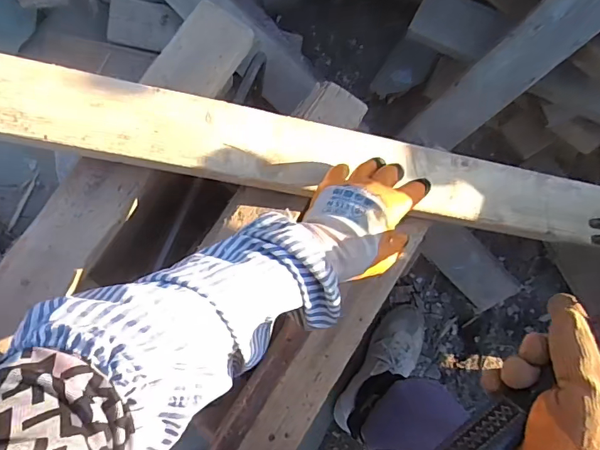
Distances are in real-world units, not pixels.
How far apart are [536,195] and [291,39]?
1.773 ft

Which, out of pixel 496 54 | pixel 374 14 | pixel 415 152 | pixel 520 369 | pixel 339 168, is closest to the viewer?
pixel 520 369

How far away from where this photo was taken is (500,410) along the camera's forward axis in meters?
0.347

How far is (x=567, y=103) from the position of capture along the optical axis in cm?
81.4

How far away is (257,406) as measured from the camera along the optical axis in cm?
54.1

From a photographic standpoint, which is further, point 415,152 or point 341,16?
point 341,16

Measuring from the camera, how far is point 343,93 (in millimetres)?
640

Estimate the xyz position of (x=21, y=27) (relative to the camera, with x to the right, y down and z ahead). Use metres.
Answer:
(-0.545, -0.381, 0.847)

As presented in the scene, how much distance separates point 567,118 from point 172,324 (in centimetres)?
80.5

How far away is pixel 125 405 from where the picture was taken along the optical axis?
0.816 feet

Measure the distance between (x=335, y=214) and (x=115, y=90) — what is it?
280 mm

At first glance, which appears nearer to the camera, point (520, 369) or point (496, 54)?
point (520, 369)

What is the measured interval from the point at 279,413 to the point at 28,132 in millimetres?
435

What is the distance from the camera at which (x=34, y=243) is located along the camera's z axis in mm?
530

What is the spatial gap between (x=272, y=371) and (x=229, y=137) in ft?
0.972

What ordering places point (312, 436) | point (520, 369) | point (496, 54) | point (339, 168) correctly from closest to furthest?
point (520, 369) → point (339, 168) → point (496, 54) → point (312, 436)

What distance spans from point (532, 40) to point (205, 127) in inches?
19.56

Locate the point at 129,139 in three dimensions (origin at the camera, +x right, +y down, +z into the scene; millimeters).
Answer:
(-192, -94, 488)

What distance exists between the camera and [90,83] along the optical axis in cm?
47.8

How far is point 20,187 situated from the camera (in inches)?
32.63

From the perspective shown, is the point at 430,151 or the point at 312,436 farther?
the point at 312,436

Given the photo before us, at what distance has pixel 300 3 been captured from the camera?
968 mm

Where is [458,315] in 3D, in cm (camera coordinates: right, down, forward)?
(32.3, 19.1, 95.0)
